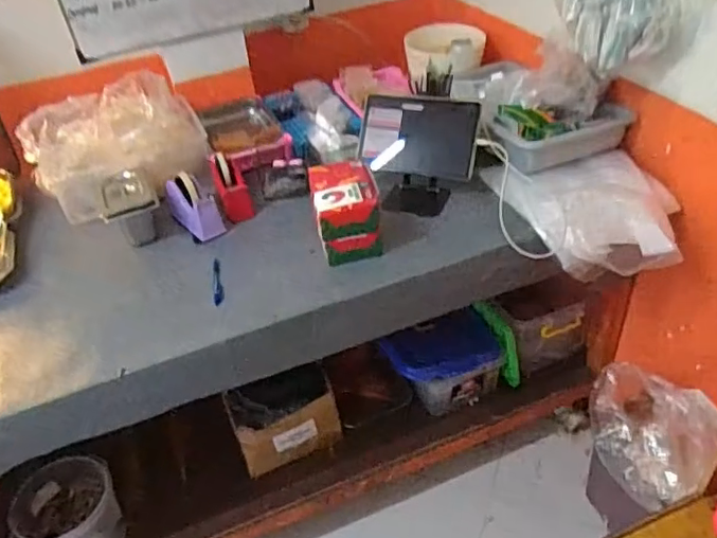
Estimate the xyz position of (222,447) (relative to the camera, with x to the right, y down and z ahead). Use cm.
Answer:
(-32.7, 43.0, 147.5)

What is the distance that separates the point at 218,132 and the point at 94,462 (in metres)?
0.79

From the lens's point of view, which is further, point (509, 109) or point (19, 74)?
point (19, 74)

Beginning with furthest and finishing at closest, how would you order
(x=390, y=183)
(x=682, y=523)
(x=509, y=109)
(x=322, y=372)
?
(x=322, y=372) > (x=390, y=183) > (x=509, y=109) > (x=682, y=523)

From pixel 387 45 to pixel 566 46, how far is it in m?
0.54

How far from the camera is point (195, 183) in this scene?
4.190 ft

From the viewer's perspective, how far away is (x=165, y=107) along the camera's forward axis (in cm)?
134.0

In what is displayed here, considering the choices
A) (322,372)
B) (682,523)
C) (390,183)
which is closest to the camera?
(682,523)

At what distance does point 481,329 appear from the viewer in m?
1.55

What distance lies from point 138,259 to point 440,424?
0.88 meters

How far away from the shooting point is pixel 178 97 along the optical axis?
1479 millimetres

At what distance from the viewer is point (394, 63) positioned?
5.499 ft

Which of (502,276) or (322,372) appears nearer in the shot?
(502,276)

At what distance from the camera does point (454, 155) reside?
4.243 feet

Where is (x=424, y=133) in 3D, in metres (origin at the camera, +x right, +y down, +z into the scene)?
(0.141, -0.289, 1.304)

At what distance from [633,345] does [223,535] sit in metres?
1.14

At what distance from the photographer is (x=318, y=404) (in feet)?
4.97

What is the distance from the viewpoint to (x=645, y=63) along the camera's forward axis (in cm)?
118.6

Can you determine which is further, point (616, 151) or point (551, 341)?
point (551, 341)

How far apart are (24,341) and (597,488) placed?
4.532 ft

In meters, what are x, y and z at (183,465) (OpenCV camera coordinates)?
(-0.418, 0.471, 1.466)

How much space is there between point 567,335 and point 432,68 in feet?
2.59

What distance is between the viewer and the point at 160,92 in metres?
1.33
